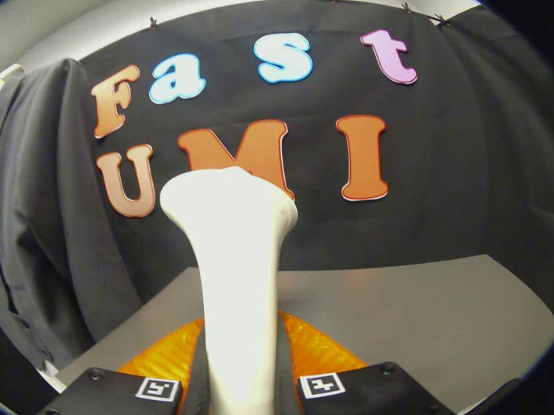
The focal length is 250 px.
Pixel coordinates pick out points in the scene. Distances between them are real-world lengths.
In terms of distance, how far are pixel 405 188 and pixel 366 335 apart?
74.2cm

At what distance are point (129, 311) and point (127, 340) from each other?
0.195 feet

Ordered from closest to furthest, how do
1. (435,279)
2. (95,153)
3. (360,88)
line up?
(435,279)
(360,88)
(95,153)

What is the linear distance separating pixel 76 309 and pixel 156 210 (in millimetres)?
711

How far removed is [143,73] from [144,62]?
68 mm

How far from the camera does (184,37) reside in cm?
72.5

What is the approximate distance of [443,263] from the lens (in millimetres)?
340

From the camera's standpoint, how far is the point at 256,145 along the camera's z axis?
80.1 centimetres

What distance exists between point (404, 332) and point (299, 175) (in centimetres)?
68.2

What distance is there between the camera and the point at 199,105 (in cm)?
77.0

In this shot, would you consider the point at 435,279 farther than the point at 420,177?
No

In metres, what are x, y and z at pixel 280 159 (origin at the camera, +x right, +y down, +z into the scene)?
(0.015, -0.186, 0.811)

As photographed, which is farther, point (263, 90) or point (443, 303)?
point (263, 90)

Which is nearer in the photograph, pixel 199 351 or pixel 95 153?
pixel 199 351

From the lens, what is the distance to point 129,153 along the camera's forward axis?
32.02 inches

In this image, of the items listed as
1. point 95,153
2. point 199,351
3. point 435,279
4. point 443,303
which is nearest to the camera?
point 199,351

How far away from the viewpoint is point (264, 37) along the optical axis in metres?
0.713

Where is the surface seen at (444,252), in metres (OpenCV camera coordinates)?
(0.705, 0.196, 0.829)

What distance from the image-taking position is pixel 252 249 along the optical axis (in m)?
0.132

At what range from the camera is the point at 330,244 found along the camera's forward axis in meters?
0.879

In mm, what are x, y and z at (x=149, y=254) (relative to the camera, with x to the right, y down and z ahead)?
(-525, 223, 904)

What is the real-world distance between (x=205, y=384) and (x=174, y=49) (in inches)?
44.03

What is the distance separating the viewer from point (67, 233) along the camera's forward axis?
0.601ft
